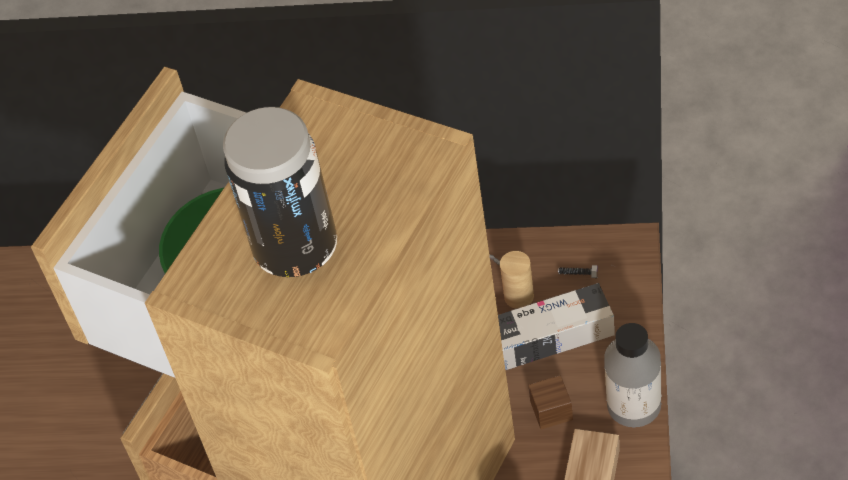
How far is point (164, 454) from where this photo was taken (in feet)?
5.532

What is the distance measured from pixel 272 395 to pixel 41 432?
21.32 inches

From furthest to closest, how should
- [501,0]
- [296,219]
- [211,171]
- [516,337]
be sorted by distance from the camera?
[501,0]
[516,337]
[211,171]
[296,219]

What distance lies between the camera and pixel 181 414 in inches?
66.63

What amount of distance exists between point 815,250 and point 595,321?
115.3 centimetres

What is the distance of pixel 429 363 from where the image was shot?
1467 millimetres

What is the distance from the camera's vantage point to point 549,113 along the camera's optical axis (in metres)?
2.059

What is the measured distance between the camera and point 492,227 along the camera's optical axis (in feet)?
7.339

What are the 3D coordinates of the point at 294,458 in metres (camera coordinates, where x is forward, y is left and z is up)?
(1.439, 0.102, -0.173)

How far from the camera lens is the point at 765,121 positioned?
301.5 centimetres

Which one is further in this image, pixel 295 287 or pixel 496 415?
pixel 496 415

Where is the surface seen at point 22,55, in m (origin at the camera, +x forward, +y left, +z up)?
(2.013, 0.444, 0.204)

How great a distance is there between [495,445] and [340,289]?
0.429 meters

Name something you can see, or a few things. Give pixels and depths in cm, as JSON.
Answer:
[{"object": "cylinder", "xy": [517, 279], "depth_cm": 181.0}, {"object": "bottle", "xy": [633, 377], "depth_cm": 168.6}]

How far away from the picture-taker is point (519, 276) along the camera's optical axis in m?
1.806

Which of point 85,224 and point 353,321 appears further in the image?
point 85,224

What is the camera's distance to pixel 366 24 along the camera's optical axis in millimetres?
1952

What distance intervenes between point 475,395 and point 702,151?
1476 millimetres
